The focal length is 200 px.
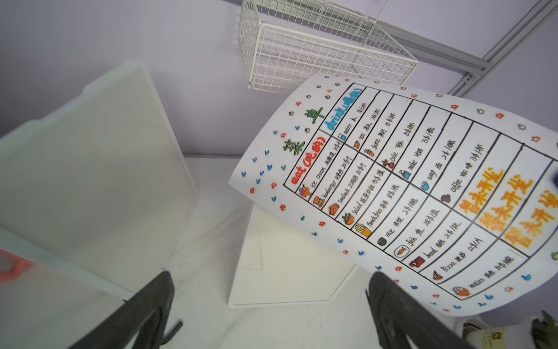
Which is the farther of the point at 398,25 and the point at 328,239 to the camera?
the point at 398,25

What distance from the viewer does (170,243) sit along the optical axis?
400mm

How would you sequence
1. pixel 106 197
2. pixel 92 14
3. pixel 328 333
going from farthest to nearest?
pixel 328 333
pixel 92 14
pixel 106 197

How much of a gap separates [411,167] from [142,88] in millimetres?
341

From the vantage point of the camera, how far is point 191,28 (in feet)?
1.156

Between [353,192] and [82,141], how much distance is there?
0.286 metres

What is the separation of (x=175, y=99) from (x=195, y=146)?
14.8 cm

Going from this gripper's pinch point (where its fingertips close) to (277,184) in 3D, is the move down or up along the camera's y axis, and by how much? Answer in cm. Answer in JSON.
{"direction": "up", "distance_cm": 3.7}

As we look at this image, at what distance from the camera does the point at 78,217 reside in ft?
0.701

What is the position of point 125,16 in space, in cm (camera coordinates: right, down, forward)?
(-24.5, -24.0, 32.1)

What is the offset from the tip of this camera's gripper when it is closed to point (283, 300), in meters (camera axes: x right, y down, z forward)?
(0.018, 0.199, 0.311)

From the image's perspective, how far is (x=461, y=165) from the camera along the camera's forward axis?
0.558ft

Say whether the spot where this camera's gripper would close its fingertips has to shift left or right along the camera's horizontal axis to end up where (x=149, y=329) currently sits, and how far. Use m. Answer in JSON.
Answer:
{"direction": "left", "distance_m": 0.052}

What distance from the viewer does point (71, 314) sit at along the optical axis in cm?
31.5

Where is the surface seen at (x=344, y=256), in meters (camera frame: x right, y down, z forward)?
(0.075, 0.085, 0.210)

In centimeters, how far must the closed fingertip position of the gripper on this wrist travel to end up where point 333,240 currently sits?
12.9

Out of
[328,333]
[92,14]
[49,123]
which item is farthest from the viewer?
[328,333]

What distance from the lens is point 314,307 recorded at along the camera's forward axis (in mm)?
428

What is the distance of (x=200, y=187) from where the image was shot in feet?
1.684

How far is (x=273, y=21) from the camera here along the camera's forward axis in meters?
0.356

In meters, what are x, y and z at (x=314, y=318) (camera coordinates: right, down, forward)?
(0.084, 0.291, 0.414)

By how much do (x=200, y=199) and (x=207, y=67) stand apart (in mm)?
287

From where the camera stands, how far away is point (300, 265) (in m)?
0.343

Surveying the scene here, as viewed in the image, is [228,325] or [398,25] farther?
[398,25]

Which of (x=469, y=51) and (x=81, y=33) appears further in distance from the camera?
(x=469, y=51)

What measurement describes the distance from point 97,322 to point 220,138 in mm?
427

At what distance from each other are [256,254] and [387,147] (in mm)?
227
